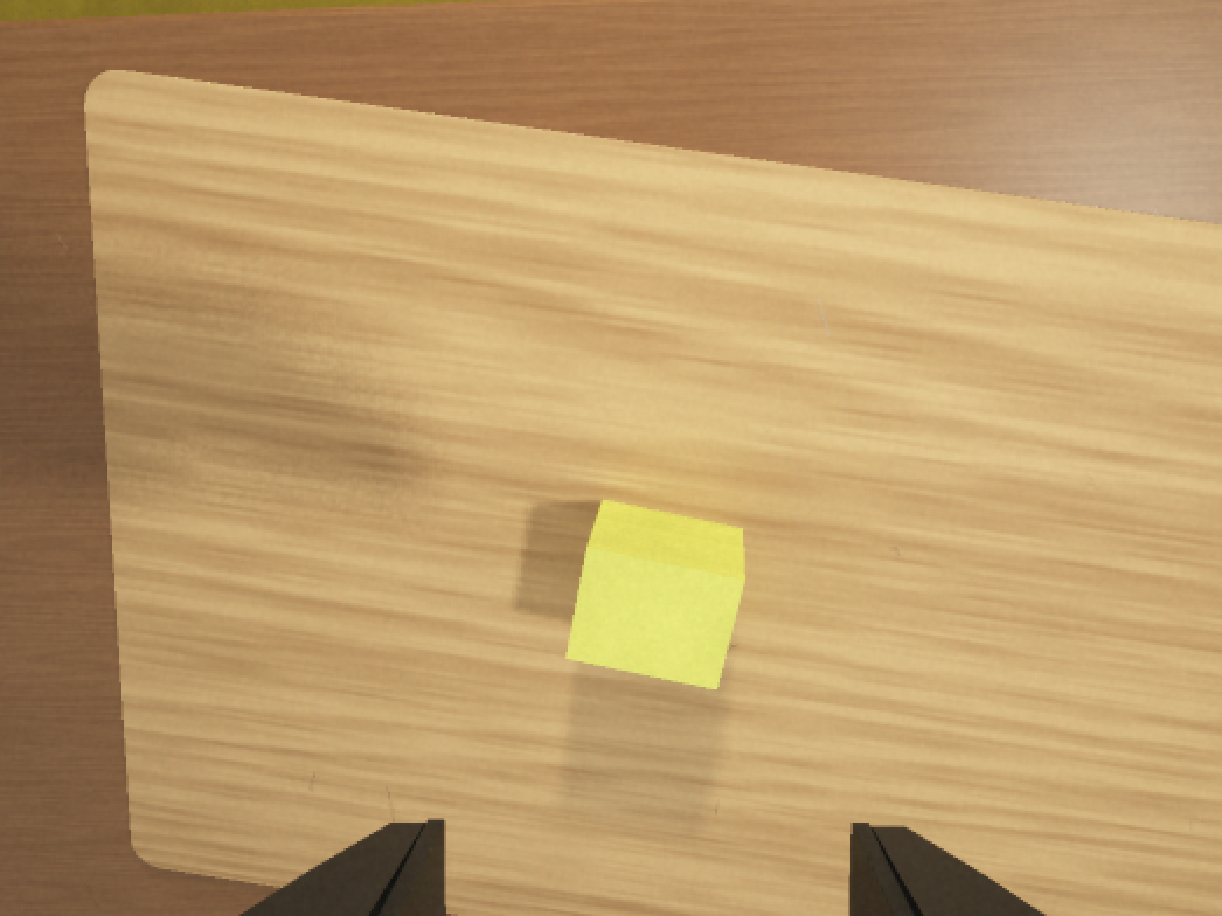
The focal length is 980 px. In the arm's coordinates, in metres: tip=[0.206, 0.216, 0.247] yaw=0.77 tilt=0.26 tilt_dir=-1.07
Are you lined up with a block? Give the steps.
Block: pixel (657, 594)
Going straight down, the gripper lands at: (691, 457)
Offset right in the image ≈ -0.008 m
Offset up in the image ≈ -0.028 m
Image right, in the arm's axes = (cos(yaw), sin(yaw)) = (cos(0.77), sin(0.77)) = (0.718, 0.696)
Image up, in the arm's axes = (-sin(yaw), cos(yaw)) = (-0.696, 0.718)
Move = offset right × image right + offset up × image up = -0.008 × (0.718, 0.696) + (-0.028) × (-0.696, 0.718) = (0.014, -0.026) m
Goal = tip + move = (0.206, 0.216) + (0.014, -0.026) = (0.220, 0.190) m
Length of the move = √(0.014² + (-0.026)²) = 0.030 m
Lined up (within 0.02 m)? 0.030 ≥ 0.02, so no
